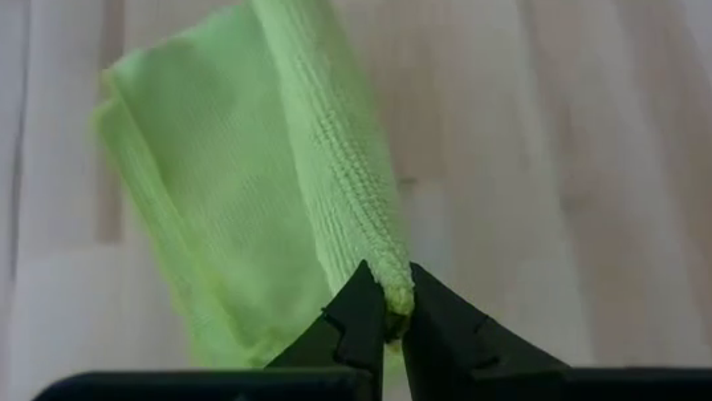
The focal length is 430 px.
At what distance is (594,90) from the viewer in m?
0.177

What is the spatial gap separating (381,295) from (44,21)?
0.647 feet

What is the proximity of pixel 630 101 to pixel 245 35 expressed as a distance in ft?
0.528

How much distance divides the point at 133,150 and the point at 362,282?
0.414 feet

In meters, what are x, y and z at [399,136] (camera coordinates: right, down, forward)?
(0.017, -0.026, 0.173)

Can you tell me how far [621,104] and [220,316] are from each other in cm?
17.9

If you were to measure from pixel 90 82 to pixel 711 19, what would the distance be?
0.264 metres

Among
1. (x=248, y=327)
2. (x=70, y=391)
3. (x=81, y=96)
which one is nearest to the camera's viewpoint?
(x=70, y=391)

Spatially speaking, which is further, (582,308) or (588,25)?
(588,25)

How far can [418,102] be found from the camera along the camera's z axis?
0.176 meters

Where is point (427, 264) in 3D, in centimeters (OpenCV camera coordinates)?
(2.7, 2.4, 16.3)

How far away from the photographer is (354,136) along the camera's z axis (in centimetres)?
12.0

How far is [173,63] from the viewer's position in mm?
178

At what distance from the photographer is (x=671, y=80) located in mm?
178

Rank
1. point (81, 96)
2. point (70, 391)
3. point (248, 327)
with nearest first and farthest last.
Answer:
point (70, 391) < point (248, 327) < point (81, 96)

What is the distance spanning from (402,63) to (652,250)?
12.2cm

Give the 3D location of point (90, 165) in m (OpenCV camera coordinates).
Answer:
(-0.107, -0.014, 0.171)

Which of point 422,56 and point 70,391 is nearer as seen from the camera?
point 70,391

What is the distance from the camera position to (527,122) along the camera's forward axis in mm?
174

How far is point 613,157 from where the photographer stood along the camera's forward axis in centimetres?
17.1

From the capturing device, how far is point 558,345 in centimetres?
15.7

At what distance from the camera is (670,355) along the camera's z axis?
0.513 ft
